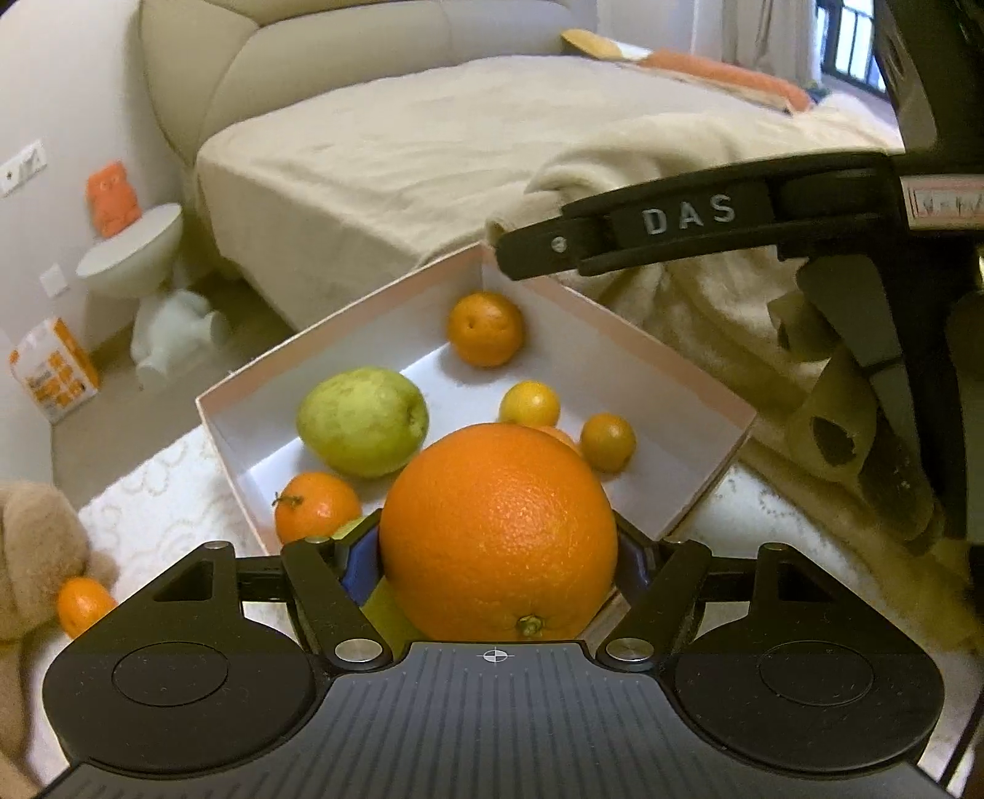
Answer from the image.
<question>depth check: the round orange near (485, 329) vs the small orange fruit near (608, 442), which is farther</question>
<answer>The round orange.</answer>
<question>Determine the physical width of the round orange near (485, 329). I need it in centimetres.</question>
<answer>~4.9 cm.</answer>
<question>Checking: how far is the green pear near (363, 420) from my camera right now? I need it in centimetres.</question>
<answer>~21.0 cm.</answer>
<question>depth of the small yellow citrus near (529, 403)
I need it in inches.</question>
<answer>~9.6 in.</answer>
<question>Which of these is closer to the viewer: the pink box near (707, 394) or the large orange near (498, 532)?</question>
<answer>The large orange.</answer>
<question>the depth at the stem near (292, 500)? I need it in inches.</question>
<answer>~7.7 in.</answer>
